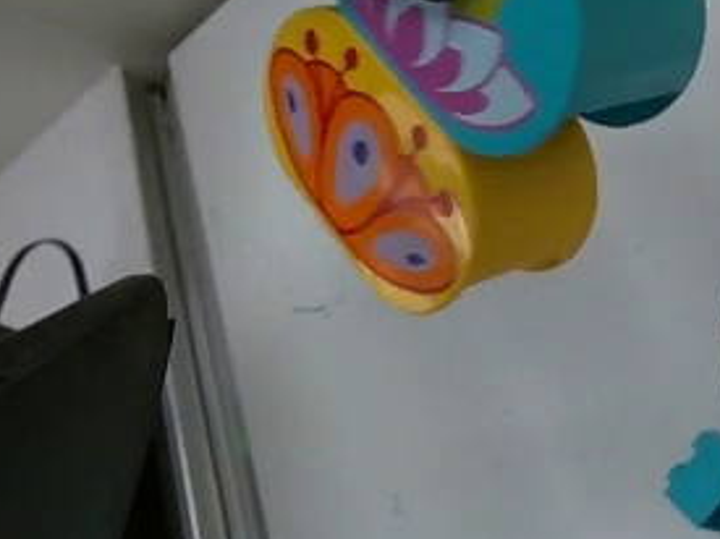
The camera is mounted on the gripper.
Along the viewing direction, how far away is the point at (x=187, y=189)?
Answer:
The camera is 695 millimeters from the point at (x=187, y=189).
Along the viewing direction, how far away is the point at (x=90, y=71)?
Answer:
The camera is 782 millimeters from the point at (x=90, y=71).
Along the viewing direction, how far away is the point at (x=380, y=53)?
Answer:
The camera is 174 millimeters from the point at (x=380, y=53).
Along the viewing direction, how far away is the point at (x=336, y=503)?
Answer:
The camera is 533 millimeters from the point at (x=336, y=503).
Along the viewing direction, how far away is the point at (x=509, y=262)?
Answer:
The camera is 178 millimeters from the point at (x=509, y=262).
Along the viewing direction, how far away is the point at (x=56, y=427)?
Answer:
The camera is 118 millimeters from the point at (x=56, y=427).
